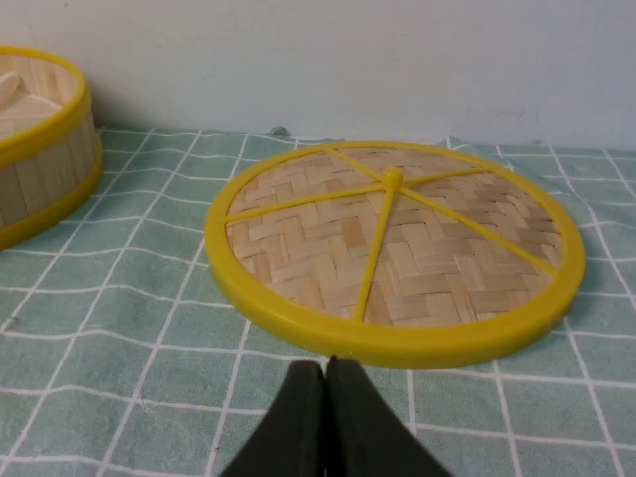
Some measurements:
the spot at (22, 419) distance from viewpoint:
298 mm
the spot at (82, 435) camera range:
290 mm
the spot at (405, 239) distance from viewpoint:
391 mm
camera-to-spot at (582, 266) distance:
395 mm
closest to lens, the spot at (624, 456) or the spot at (495, 85):
the spot at (624, 456)
depth of the spot at (499, 209):
433 mm
